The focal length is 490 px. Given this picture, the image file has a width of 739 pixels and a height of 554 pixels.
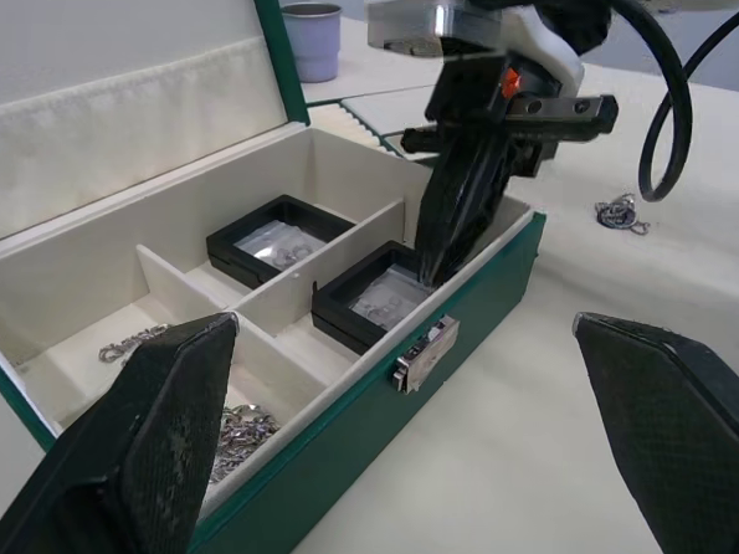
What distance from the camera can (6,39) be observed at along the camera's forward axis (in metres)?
0.22

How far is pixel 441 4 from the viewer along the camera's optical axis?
171 millimetres

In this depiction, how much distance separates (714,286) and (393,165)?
0.21m

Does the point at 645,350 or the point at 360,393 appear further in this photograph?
the point at 360,393

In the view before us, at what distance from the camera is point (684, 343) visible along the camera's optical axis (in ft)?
0.24

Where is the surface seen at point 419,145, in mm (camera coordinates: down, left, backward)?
(-70, -26, -264)

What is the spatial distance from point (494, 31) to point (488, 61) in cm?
1.8

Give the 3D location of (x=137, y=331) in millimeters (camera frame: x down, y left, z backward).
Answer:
(28, 121, -253)

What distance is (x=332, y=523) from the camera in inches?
7.18

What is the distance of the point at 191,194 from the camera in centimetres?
27.0

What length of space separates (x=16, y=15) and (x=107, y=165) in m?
0.07

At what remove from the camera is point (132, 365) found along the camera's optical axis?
2.76 inches

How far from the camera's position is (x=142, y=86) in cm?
26.2

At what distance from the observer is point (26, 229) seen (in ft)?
0.77

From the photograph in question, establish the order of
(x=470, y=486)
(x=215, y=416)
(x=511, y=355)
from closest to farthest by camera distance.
(x=215, y=416), (x=470, y=486), (x=511, y=355)

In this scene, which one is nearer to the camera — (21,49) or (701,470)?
(701,470)

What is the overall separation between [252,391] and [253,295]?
0.144 ft

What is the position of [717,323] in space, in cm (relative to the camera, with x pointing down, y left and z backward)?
(2.6, -19.1, -27.0)

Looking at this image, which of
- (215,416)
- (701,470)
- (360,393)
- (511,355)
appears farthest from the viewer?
(511,355)

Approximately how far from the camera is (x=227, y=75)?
0.30m

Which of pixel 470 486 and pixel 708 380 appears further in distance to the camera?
pixel 470 486

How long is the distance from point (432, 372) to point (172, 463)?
6.03 inches

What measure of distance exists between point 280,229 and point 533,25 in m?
0.18
